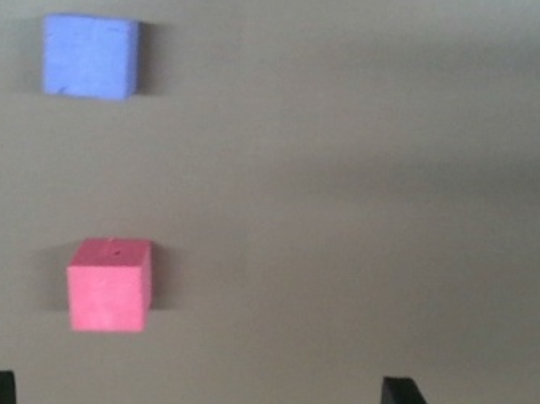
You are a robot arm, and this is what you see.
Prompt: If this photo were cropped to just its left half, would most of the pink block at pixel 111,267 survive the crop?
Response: yes

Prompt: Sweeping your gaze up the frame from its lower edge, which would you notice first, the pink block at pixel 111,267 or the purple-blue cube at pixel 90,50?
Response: the pink block

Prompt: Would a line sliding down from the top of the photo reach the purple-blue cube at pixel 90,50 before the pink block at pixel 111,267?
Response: yes

